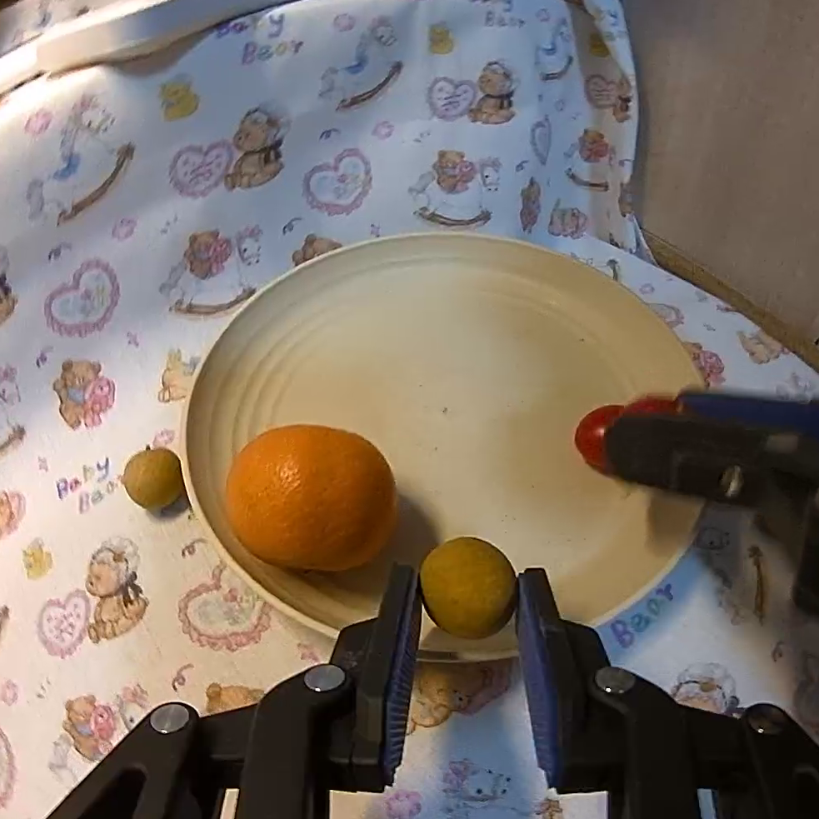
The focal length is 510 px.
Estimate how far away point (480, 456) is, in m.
0.19
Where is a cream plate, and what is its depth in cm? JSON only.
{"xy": [506, 311], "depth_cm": 22.8}
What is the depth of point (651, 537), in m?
0.16
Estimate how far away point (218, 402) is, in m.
0.18
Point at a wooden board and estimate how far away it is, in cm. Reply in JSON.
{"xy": [798, 86], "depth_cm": 17.8}
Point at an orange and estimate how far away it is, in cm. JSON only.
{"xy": [312, 496], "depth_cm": 12.6}
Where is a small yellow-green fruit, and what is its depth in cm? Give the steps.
Position in the image: (469, 587)
Opposite edges: (462, 537), (477, 640)
Span in the image = sqrt((477 - 462)^2 + (640 - 537)^2) = 104 px
True span: about 2.4 cm
Depth = focal length * true span / span in the image = 510 * 2.4 / 104 = 11.8 cm
